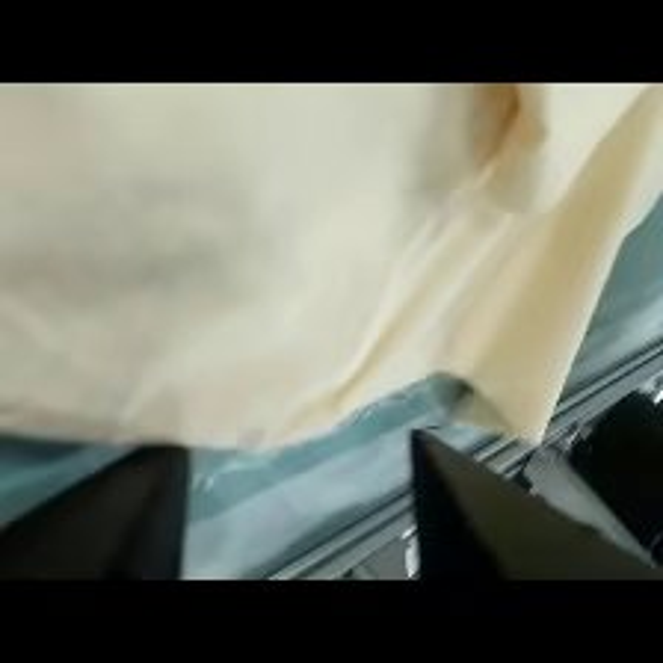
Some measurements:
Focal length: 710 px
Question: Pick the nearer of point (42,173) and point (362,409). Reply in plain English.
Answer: Point (42,173) is in front.

